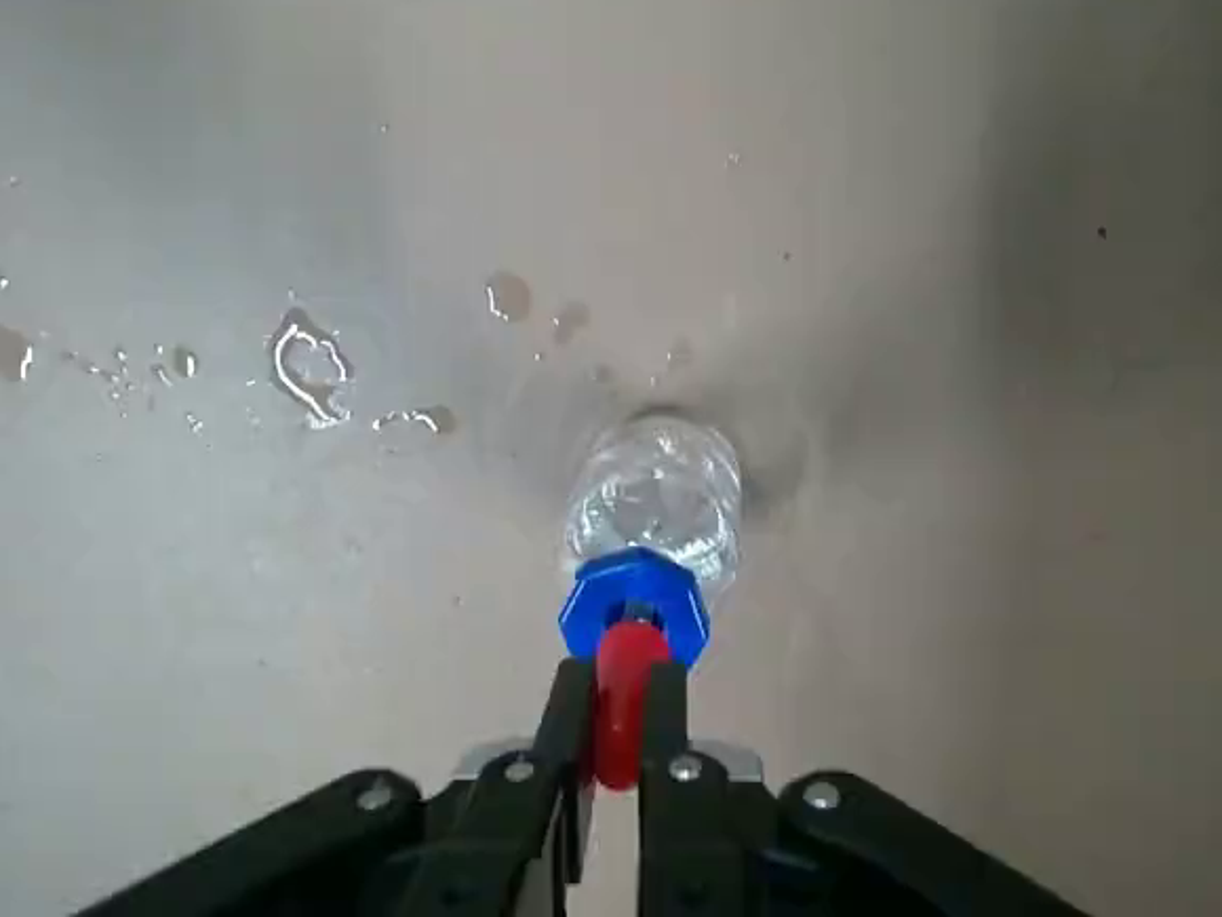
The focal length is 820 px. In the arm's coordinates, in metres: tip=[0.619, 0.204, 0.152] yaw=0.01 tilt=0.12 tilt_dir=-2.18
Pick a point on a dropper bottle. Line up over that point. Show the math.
Dropper bottle: pixel (654, 509)
Where the gripper would land: (643, 623)
Error right in the image ~ -0.001 m
Error up in the image ~ 0.012 m
Image right, in the arm's axes = (cos(yaw), sin(yaw)) = (cos(0.01), sin(0.01)) = (1.000, 0.010)
Image up, in the arm's axes = (-sin(yaw), cos(yaw)) = (-0.010, 1.000)
Move = error right * image right + error up * image up = -0.001 * (1.000, 0.010) + 0.012 * (-0.010, 1.000) = (-0.001, 0.012) m
Goal = tip + move = (0.619, 0.204) + (-0.001, 0.012) = (0.618, 0.216) m
Distance to move = sqrt((-0.001)**2 + 0.012**2) = 0.012 m
Lined up already (within 0.02 m)? 0.012 < 0.02, so yes
